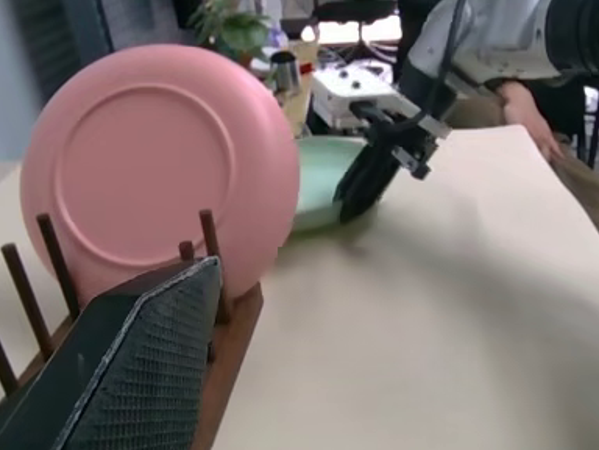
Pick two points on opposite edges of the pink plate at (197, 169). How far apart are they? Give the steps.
Actual span ≈ 16.9 cm
Endpoints: (22, 177), (299, 165)
Span in pixels = √((299 - 22)² + (177 - 165)²) = 277 px
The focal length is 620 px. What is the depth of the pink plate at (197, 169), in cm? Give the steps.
Distance = focal length · actual span / span in pixels = 620 · 16.9 / 277 = 37.8 cm
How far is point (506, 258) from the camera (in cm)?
47.0
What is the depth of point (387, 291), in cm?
44.2
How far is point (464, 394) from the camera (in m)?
0.351
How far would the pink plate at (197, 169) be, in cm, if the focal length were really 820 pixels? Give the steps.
Distance = focal length · actual span / span in pixels = 820 · 16.9 / 277 = 50.0 cm
